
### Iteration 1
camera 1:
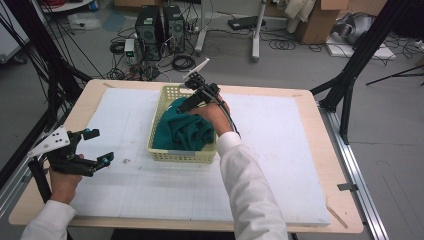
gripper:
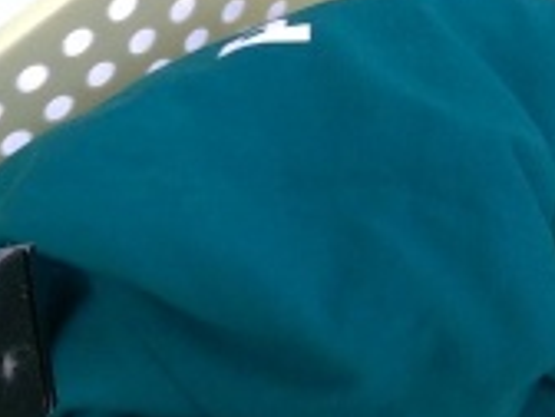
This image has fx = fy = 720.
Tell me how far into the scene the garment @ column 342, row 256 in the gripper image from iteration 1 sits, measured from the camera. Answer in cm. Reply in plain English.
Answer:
About 14.8 cm from the camera.
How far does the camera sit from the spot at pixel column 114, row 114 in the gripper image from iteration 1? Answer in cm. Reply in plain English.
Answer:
Roughly 16.8 cm.

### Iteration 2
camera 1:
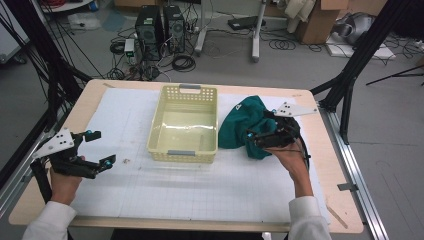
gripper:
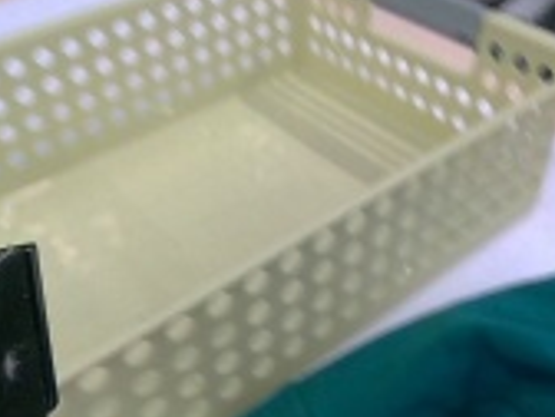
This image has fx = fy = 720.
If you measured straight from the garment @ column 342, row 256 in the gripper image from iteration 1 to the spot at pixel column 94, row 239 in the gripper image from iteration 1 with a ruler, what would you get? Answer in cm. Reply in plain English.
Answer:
approx 5.1 cm
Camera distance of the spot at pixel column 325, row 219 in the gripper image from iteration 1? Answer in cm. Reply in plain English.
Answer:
15.2 cm or so.
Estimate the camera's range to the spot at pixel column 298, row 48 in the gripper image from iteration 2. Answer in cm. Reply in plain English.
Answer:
The camera is 46.7 cm from the spot at pixel column 298, row 48 in the gripper image from iteration 2.
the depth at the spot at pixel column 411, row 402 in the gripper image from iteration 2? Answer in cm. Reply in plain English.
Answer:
Somewhere near 21.7 cm.
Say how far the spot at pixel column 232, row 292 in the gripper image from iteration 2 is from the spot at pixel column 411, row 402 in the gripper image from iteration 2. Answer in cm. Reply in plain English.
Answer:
About 6.6 cm apart.
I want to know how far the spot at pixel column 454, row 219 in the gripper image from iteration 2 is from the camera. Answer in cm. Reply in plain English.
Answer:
It's 30.8 cm away.
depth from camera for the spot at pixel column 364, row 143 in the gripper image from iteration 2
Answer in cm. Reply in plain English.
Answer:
41.2 cm from the camera.
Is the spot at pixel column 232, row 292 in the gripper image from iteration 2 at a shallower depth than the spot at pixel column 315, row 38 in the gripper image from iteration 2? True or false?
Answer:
true
